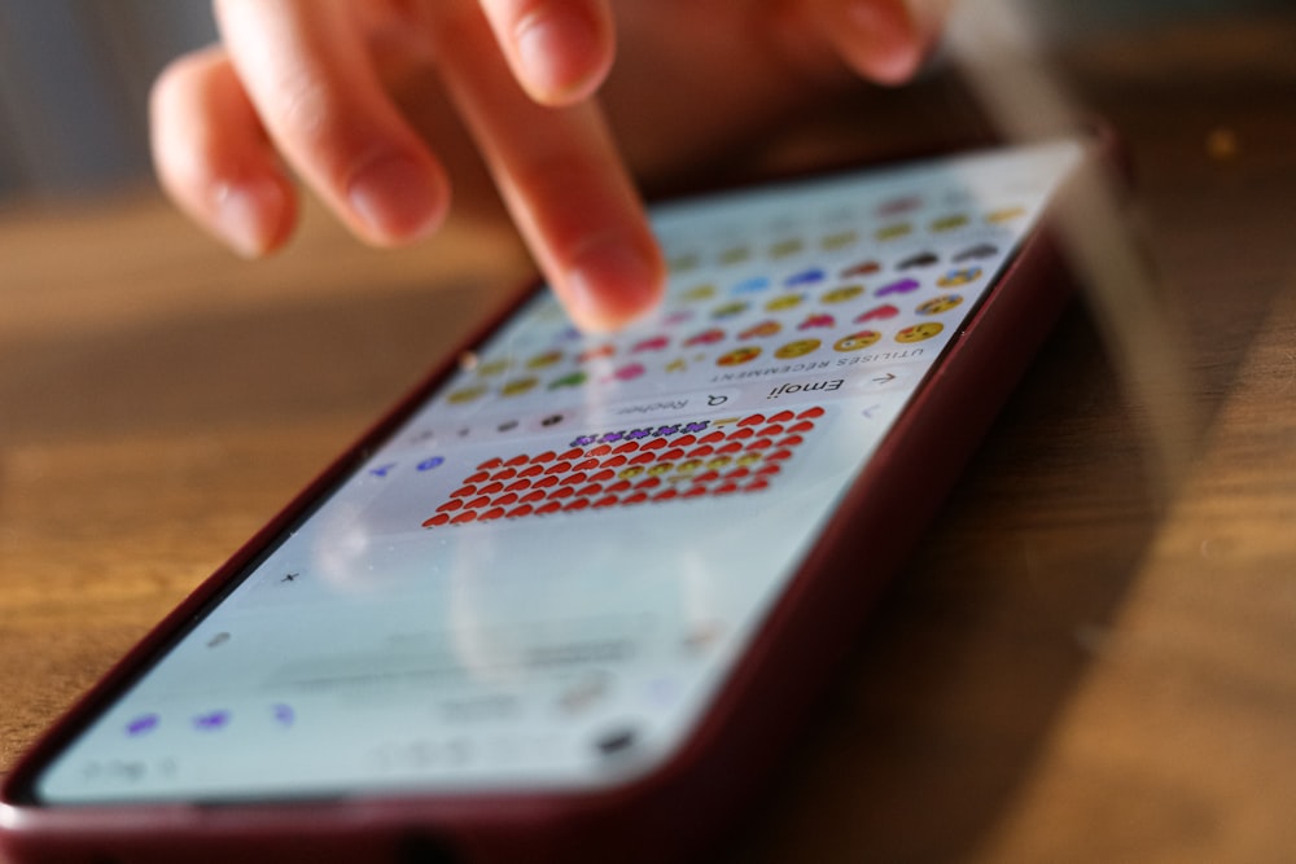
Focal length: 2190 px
Operator: The phone screen is how far from the camera? [inches] Answer in JSON.
Robot: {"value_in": 10}
